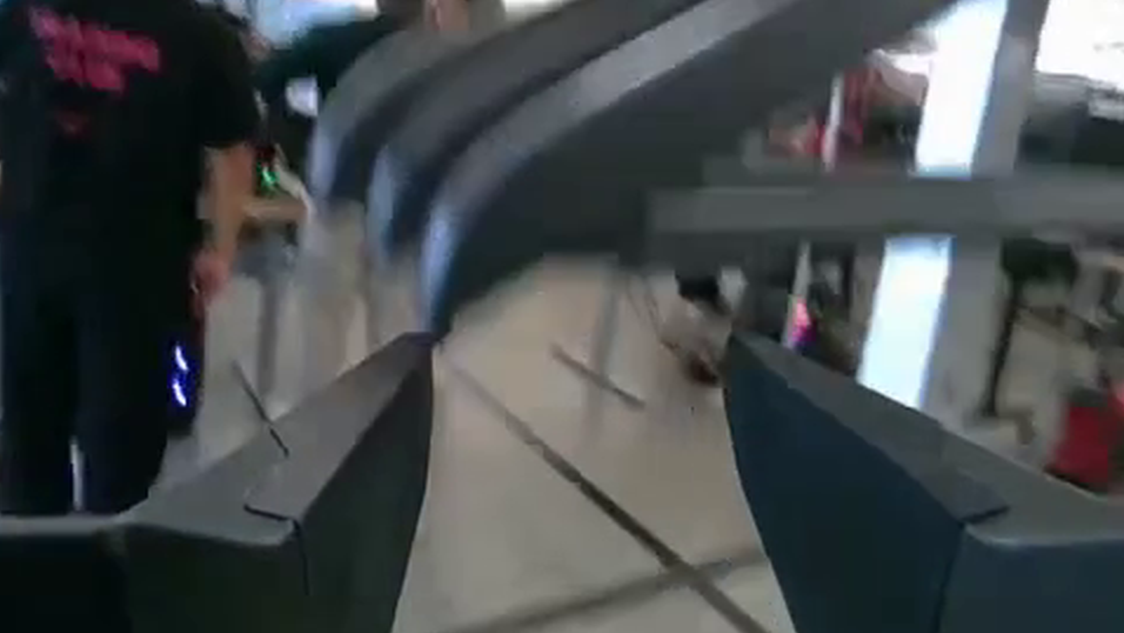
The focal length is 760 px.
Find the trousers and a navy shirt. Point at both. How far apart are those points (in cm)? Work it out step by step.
Trousers: at (90, 311), depth ≈ 135.0 cm
Navy shirt: at (116, 60), depth ≈ 125.7 cm
Offset across the image ≈ 43.8 cm
Depth offset = 135.0 − 125.7 = 9.3 cm
Distance = √(offset across the image² + depth offset²) = √(43.8² + 9.3²) = 44.8 cm
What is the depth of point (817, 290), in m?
3.60
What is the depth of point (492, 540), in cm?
213.1
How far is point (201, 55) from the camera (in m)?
1.31
